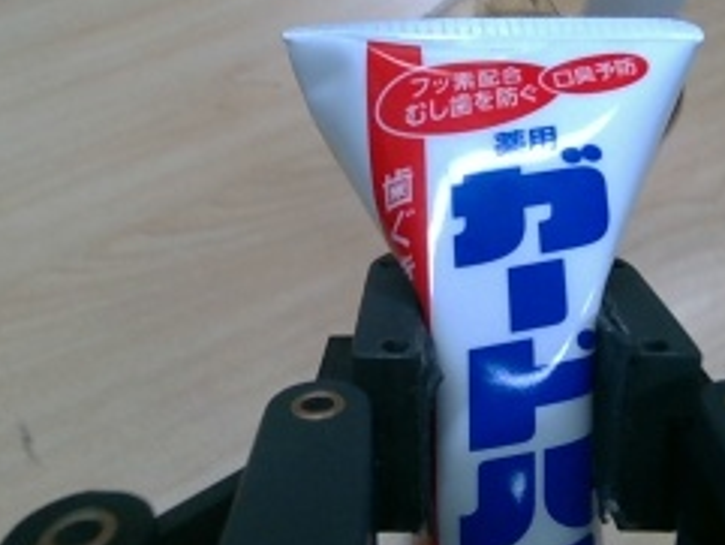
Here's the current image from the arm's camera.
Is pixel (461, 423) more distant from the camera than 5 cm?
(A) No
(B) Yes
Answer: (B) Yes
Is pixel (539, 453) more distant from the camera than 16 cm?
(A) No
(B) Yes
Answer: (A) No
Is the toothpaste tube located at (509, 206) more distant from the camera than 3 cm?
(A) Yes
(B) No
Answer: (A) Yes
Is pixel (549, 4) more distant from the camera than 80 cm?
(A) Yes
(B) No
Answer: (B) No
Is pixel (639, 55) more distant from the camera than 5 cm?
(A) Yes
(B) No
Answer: (A) Yes
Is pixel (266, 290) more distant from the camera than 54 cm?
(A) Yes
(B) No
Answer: (B) No
